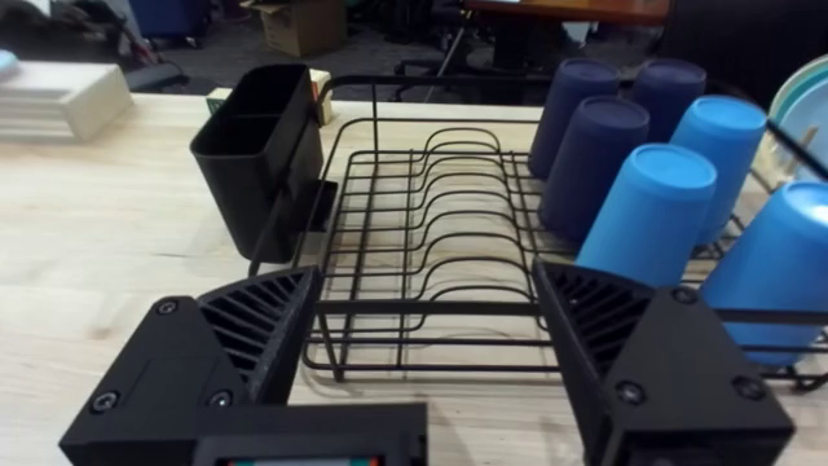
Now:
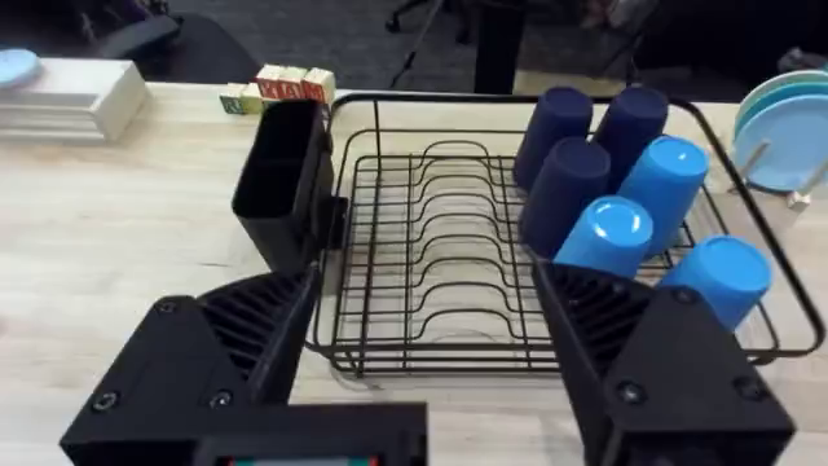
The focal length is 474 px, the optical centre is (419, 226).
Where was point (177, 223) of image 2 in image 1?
[137, 214]
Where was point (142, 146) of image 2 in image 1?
[114, 145]
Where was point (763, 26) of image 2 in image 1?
[764, 85]
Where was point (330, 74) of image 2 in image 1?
[327, 74]
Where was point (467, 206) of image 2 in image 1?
[478, 202]
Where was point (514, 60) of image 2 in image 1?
hidden
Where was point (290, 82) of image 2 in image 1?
hidden
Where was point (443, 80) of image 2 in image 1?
hidden
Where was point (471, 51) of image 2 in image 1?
hidden
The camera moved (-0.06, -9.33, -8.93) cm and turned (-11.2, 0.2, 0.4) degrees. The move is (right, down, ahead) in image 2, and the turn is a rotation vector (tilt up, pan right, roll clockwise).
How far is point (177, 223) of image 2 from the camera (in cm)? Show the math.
Match in image 1: (137, 214)
Lens distortion: small
Without the rotation = (137, 214) rotated by (11.2, -0.2, -0.4) degrees = (127, 122)
Disparity in y = 122 - 223 = -101 px
Pixels from centre = 122 - 226 = -104 px
Depth = (focal length · move down - pixels from centre · move ahead) / disparity = (474 · (-9.33) - (-104) · (-8.93)) / (-101) = (-4422.42 - 928.72) / (-101) = -5351.14 / (-101) = 53.0 cm
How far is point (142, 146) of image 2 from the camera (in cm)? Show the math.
Match in image 1: (114, 145)
Lens distortion: small
Without the rotation = (114, 145) rotated by (11.2, -0.2, -0.4) degrees = (94, 47)
Disparity in y = 47 - 146 = -99 px
Pixels from centre = 47 - 226 = -179 px
Depth = (focal length · move down - pixels from centre · move ahead) / disparity = (474 · (-9.33) - (-179) · (-8.93)) / (-99) = (-4422.42 - 1598.47) / (-99) = -6020.89 / (-99) = 60.8 cm
